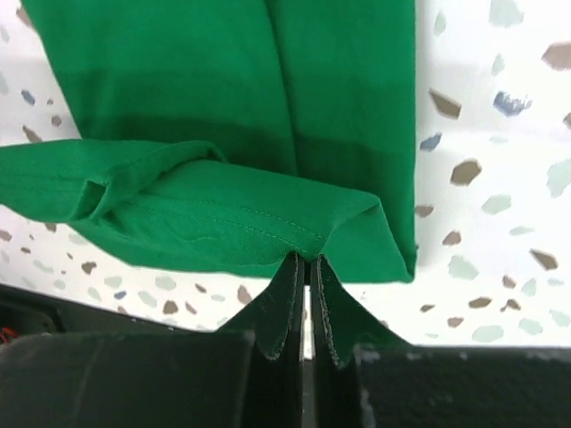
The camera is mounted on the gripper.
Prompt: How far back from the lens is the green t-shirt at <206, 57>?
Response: about 211 mm

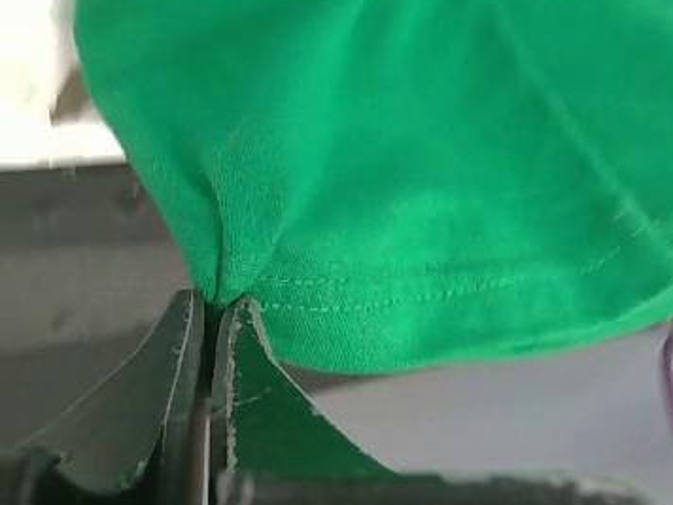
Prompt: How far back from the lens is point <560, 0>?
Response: about 248 mm

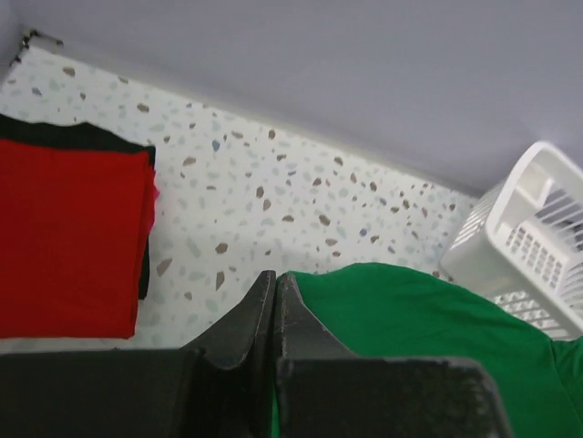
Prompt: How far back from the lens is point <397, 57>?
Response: about 521 mm

